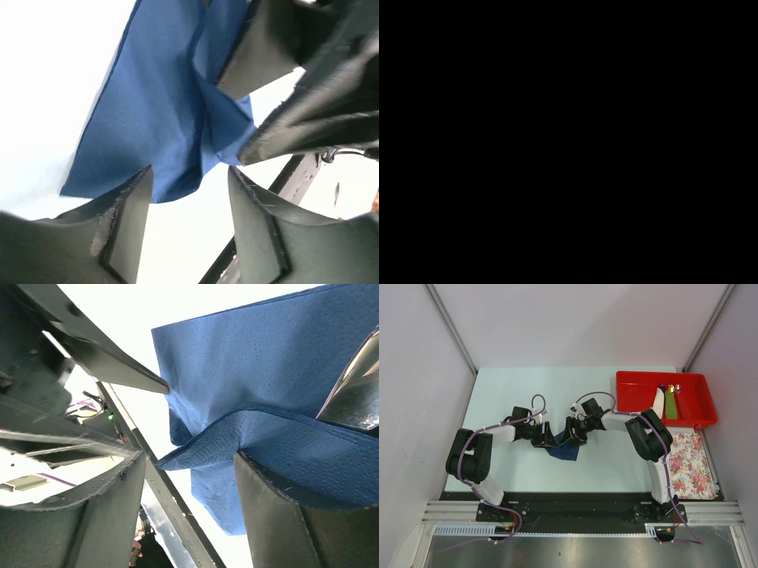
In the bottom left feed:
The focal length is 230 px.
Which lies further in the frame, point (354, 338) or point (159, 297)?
point (159, 297)

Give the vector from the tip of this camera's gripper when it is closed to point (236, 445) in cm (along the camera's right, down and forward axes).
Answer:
(2.8, -0.6, -1.0)

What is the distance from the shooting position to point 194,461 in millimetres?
158

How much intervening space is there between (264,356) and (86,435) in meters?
0.117

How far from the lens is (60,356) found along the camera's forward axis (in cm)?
18.0

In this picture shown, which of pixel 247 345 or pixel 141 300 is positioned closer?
pixel 247 345

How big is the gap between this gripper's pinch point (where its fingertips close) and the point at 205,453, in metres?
0.010

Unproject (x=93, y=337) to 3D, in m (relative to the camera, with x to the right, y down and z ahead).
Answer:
(-0.067, -0.061, 0.156)

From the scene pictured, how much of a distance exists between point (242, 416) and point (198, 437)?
3.4 centimetres

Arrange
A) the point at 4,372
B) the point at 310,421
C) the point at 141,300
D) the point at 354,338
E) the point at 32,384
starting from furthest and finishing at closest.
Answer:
the point at 141,300 > the point at 32,384 > the point at 4,372 > the point at 310,421 > the point at 354,338

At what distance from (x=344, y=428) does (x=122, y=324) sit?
0.232m

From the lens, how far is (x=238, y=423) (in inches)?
5.13

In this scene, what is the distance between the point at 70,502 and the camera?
0.067m

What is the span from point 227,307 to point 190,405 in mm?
80

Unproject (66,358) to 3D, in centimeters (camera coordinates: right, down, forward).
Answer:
(-10.2, -5.6, 18.6)

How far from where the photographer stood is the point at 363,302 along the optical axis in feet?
0.218

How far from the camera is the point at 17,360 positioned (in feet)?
0.478

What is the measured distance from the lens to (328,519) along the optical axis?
0.048m

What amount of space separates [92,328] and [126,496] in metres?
0.118

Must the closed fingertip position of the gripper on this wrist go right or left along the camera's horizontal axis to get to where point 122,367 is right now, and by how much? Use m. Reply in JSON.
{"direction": "left", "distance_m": 0.051}

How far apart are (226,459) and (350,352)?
3.70 inches

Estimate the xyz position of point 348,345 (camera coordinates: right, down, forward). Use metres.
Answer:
(0.051, -0.027, 0.075)

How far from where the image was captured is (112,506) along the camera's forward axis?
0.287 feet

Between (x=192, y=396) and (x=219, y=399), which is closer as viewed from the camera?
(x=219, y=399)

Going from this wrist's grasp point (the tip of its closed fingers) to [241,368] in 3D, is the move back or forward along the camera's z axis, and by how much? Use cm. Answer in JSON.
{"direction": "back", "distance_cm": 2.7}

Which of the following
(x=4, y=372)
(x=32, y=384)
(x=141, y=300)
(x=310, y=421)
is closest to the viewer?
(x=310, y=421)

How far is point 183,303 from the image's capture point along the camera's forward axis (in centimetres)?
14.1
